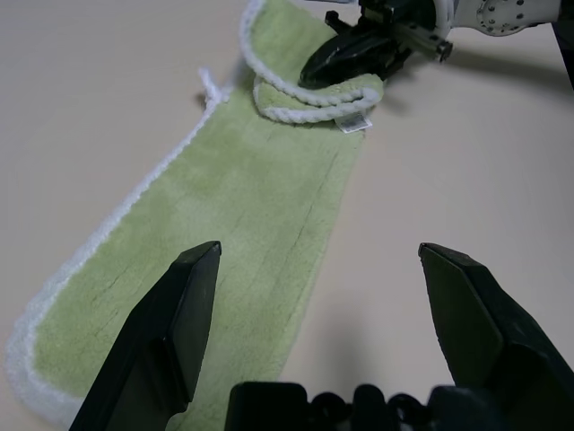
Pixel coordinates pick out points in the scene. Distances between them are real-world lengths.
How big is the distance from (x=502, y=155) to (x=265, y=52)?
0.719ft

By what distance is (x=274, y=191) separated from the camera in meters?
0.241

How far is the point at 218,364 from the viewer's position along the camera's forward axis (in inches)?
6.90

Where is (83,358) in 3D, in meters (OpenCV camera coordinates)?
(-0.099, 0.068, 0.171)

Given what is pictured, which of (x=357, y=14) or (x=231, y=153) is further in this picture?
(x=357, y=14)

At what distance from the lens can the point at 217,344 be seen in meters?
0.180

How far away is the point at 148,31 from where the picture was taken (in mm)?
394

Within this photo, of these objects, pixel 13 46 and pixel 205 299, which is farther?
pixel 13 46

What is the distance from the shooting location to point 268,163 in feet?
0.843

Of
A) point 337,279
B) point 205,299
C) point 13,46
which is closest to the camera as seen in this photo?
point 205,299

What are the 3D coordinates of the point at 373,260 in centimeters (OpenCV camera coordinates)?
(5.4, 2.6, 22.1)

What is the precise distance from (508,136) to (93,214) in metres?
0.337

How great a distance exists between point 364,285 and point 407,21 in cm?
22.6

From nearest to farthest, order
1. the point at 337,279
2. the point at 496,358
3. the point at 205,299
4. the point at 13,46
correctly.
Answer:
the point at 496,358 → the point at 205,299 → the point at 337,279 → the point at 13,46

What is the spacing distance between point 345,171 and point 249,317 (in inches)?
5.20

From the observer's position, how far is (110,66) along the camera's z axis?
0.347 metres

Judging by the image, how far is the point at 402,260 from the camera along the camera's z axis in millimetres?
222

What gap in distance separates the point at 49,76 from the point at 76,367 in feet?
0.958

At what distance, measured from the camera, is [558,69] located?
37.9 centimetres

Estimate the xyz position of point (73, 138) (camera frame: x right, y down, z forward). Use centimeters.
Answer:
(-17.1, -6.4, 28.0)

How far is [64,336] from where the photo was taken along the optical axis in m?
0.178

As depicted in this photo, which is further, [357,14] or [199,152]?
[357,14]

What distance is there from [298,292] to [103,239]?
12.5cm
